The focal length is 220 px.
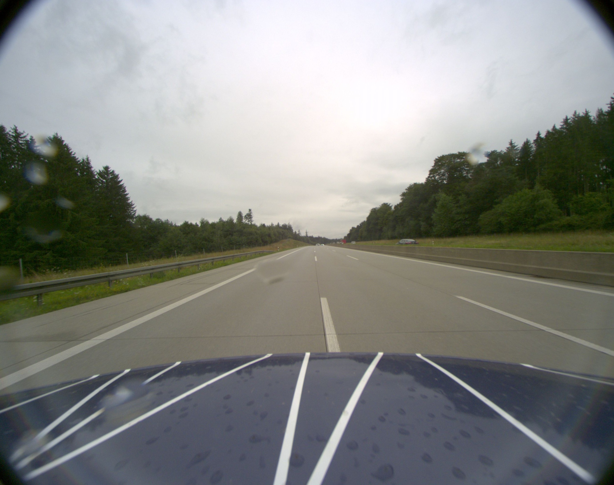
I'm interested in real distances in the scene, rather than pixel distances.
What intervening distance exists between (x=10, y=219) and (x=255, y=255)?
4053 cm

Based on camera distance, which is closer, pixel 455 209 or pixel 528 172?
pixel 455 209

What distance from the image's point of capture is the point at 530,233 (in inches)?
1657

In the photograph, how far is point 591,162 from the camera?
4872 centimetres

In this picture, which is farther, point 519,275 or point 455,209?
point 455,209

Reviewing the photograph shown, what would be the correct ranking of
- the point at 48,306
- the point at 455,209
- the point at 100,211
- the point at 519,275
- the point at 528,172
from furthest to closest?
the point at 528,172, the point at 455,209, the point at 100,211, the point at 519,275, the point at 48,306

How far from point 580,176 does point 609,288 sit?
6944 cm

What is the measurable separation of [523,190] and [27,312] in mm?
74577

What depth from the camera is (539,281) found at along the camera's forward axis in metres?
7.92

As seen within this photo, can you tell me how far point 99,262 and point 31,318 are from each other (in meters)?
52.7

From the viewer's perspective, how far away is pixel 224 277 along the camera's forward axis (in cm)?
1100

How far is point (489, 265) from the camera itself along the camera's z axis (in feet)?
34.9

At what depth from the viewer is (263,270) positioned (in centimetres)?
1349

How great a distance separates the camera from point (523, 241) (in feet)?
104

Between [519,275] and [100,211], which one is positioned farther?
[100,211]

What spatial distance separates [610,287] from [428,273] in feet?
16.6

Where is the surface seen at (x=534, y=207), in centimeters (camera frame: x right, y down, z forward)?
(4160, -685, 3959)

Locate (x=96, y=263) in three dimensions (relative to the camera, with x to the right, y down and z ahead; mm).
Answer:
(-42705, 3783, 43558)

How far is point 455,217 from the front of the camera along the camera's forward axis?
60989mm

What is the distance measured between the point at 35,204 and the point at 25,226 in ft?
13.0

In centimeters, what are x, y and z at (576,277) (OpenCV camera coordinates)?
(887, 109, 712)

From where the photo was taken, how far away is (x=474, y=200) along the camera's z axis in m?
59.2

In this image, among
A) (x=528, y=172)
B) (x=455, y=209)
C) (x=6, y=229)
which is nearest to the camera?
(x=6, y=229)
